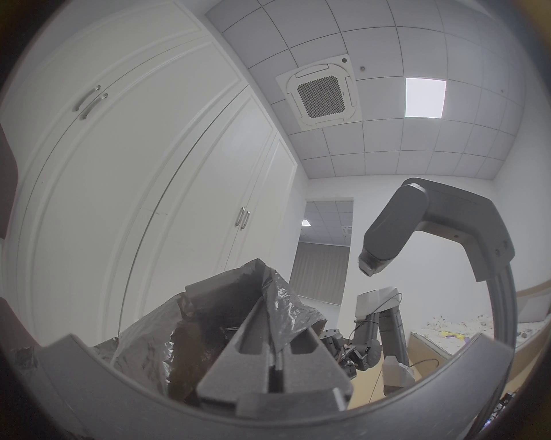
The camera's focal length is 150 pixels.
Q1. How far away does the spot at pixel (237,167) sit from the point where this was shot?
A1. about 72 centimetres

Q2. Give me the range from the camera to the spot at pixel (297,94).
A2. about 149 centimetres

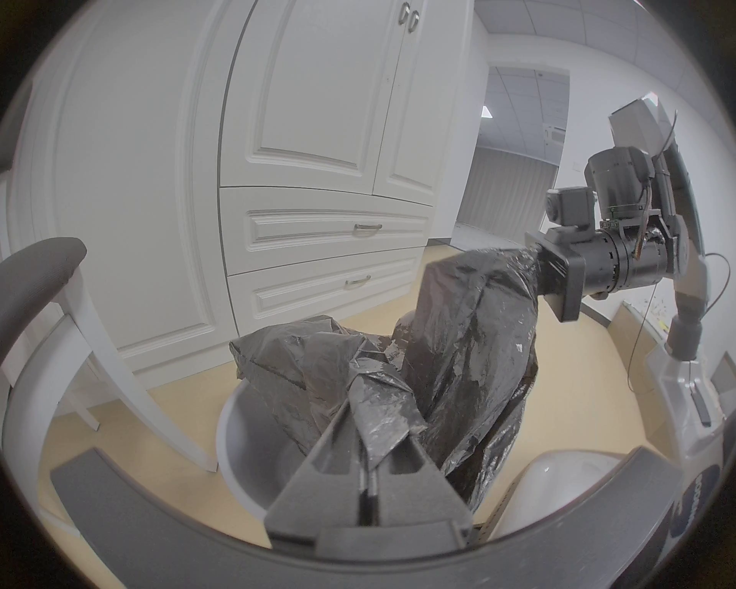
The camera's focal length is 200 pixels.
Q3. How far away does the spot at pixel (274,284) sit from the point where this was shot?
A3. about 47 centimetres

Q4. Give me the range from the camera to the spot at pixel (311,239).
A4. about 48 centimetres

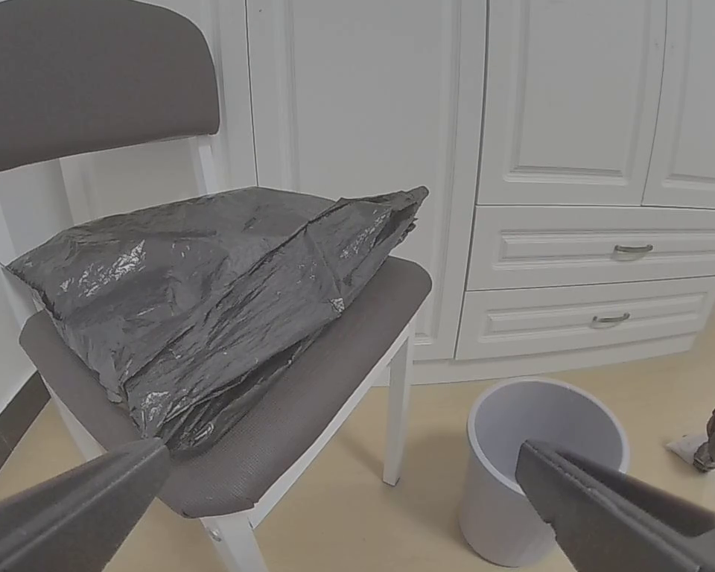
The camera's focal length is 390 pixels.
Q5. How far away does the spot at pixel (661,293) sit from the point where this was shot?
A5. about 84 centimetres

Q6. Give me the range from the camera to the spot at pixel (474,313).
A6. about 82 centimetres

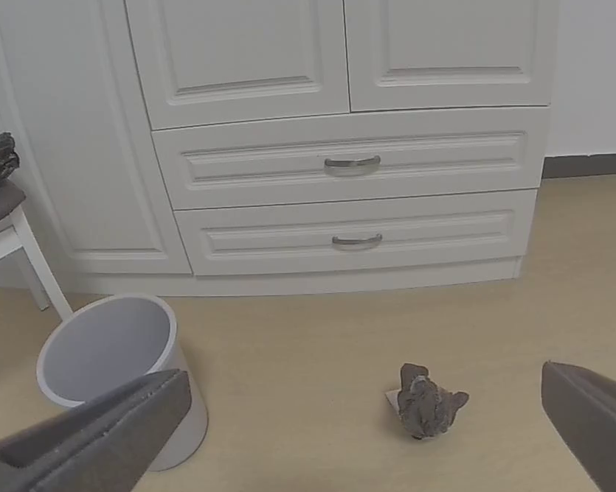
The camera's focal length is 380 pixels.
Q7. How far away does the spot at pixel (57,114) sit from the point where this was shot?
A7. about 72 centimetres

Q8. Give me the range from the camera to the spot at pixel (258,76).
A8. about 65 centimetres

